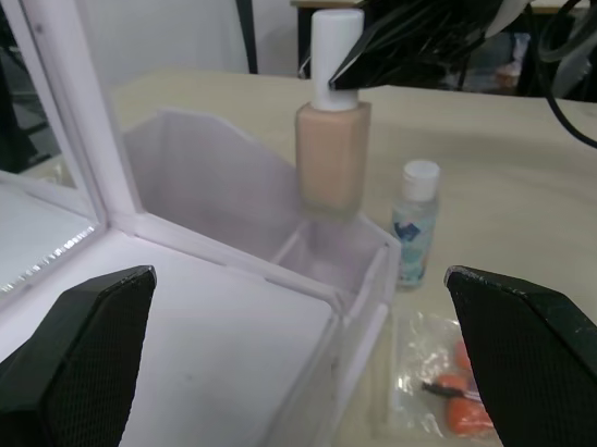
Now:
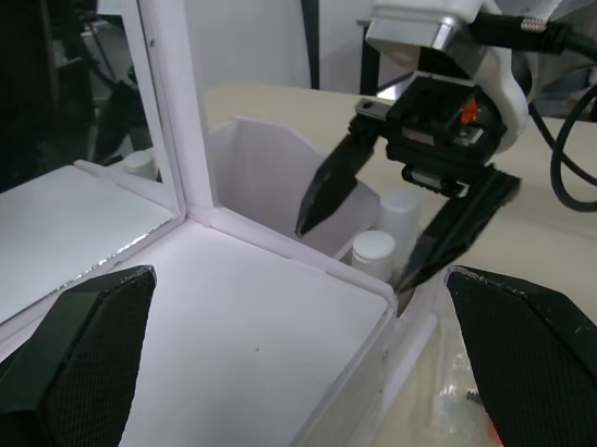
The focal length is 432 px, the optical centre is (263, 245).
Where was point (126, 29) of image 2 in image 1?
[8, 15]
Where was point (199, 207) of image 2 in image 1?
[121, 214]
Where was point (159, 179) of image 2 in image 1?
[73, 186]
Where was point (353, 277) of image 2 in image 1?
[294, 283]
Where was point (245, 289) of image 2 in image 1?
[177, 306]
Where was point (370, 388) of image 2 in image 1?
[322, 399]
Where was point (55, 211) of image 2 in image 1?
out of view
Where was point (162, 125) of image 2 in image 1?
[65, 125]
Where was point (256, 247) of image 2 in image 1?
[188, 255]
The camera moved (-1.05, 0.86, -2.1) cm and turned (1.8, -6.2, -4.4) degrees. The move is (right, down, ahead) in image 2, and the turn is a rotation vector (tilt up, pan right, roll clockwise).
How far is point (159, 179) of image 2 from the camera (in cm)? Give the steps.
In image 1: (73, 186)
Lens distortion: small
Without the rotation = (73, 186) rotated by (-1.8, 6.2, 4.4) degrees = (131, 190)
Shift in x = 131 - 159 = -28 px
Pixels from centre = 131 - 263 = -132 px
Depth = (focal length * move right - pixels from centre * move ahead) / shift = (432 * (-1.05) - (-132) * (-2.1)) / (-28) = (-453.6 - 277.2) / (-28) = -730.8 / (-28) = 26.1 cm
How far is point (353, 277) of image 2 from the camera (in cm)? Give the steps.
In image 1: (294, 283)
Lens distortion: small
Without the rotation = (294, 283) rotated by (-1.8, 6.2, 4.4) degrees = (338, 301)
Shift in y = 301 - 277 = 24 px
Pixels from centre = 301 - 245 = 56 px
Depth = (focal length * move down - pixels from centre * move ahead) / shift = (432 * 0.86 - 56 * (-2.1)) / 24 = (371.52 - (-117.6)) / 24 = 489.12 / 24 = 20.4 cm
